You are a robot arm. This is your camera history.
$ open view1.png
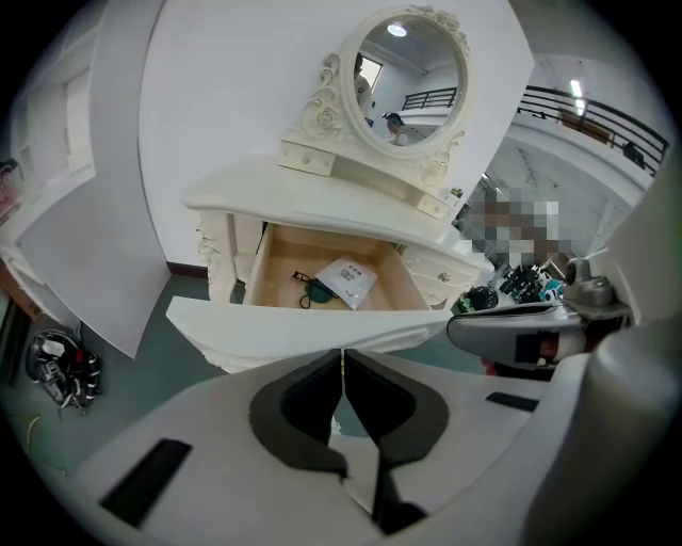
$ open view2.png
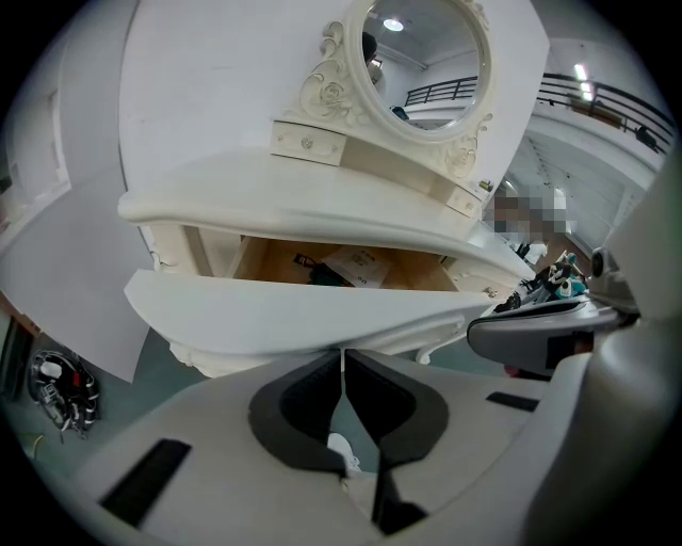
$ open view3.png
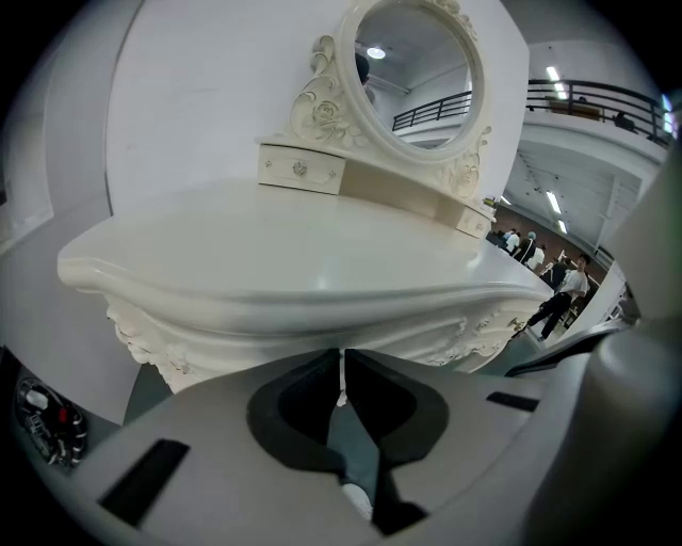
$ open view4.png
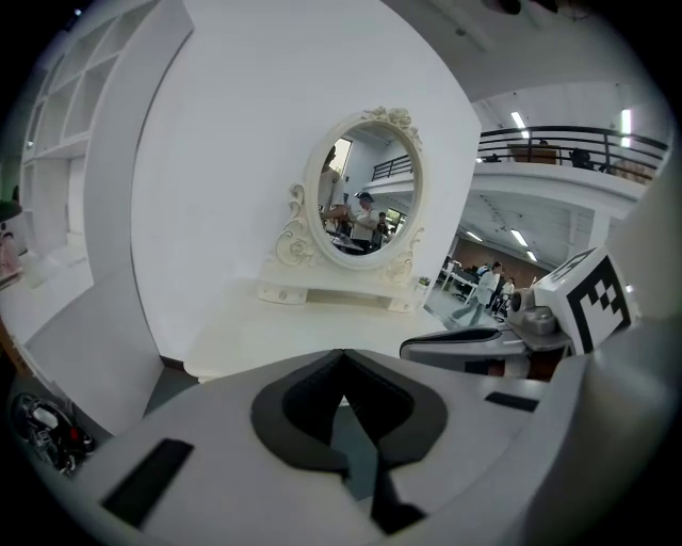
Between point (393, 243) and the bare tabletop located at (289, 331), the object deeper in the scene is point (393, 243).
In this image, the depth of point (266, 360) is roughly 32.9 cm.
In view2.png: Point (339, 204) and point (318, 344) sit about 13.8 cm from each other.
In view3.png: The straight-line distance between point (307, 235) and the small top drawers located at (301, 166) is 22.5 cm.
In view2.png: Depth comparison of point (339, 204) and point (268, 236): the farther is point (339, 204).
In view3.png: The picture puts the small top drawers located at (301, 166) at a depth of 26.6 cm.
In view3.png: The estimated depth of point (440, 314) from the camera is 14.4 cm.
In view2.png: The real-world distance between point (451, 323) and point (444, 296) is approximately 3.8 cm.
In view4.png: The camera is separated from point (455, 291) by 443.4 cm.
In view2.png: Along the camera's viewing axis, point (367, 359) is 8.8 cm out.
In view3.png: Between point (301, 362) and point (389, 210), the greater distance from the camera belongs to point (389, 210).
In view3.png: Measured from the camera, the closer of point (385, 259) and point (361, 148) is point (385, 259).
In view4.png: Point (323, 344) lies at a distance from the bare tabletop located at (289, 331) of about 10.8 cm.
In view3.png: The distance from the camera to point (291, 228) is 13.0 cm.
